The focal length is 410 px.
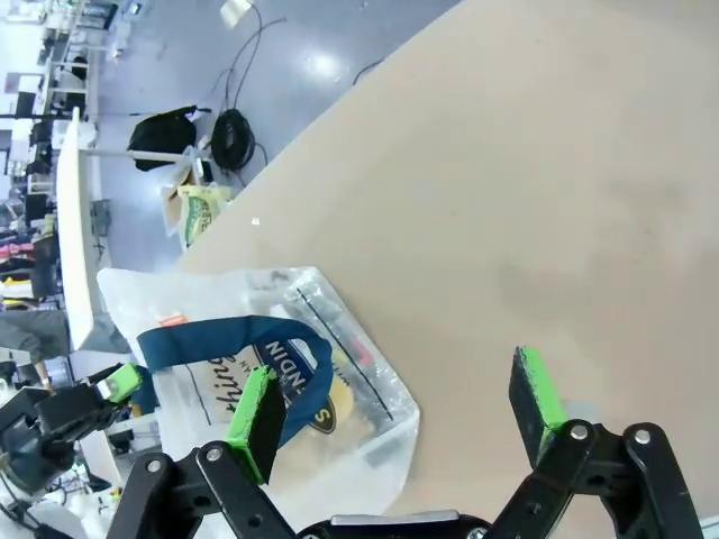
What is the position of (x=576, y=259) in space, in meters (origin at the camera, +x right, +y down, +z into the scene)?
(0.203, -0.020, 0.335)

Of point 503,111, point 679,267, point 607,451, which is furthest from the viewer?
point 503,111

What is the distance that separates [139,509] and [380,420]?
0.384 m

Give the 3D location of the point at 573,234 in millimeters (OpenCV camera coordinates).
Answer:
(201, -44, 336)

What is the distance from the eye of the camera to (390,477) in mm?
443

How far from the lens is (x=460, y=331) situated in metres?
0.427

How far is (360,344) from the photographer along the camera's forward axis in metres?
0.477

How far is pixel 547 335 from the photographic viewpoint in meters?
0.355

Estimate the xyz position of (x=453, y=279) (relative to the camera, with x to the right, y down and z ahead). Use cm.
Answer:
(10.8, -0.3, 43.3)

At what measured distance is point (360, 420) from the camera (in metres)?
0.433

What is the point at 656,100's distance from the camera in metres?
0.266

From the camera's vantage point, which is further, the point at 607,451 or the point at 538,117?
the point at 538,117

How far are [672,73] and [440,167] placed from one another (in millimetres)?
274

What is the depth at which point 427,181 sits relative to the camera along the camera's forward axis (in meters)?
0.456

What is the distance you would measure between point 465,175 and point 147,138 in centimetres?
225.9

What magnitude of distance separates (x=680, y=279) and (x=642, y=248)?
44 millimetres

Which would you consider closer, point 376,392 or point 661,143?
point 661,143

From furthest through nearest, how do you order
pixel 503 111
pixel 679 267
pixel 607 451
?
pixel 503 111 → pixel 679 267 → pixel 607 451

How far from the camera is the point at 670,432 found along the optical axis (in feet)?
0.862

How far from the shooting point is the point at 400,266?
0.485m

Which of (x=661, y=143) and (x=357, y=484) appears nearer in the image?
(x=661, y=143)

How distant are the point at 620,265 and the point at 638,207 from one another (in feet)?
0.177

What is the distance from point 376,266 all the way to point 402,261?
41mm
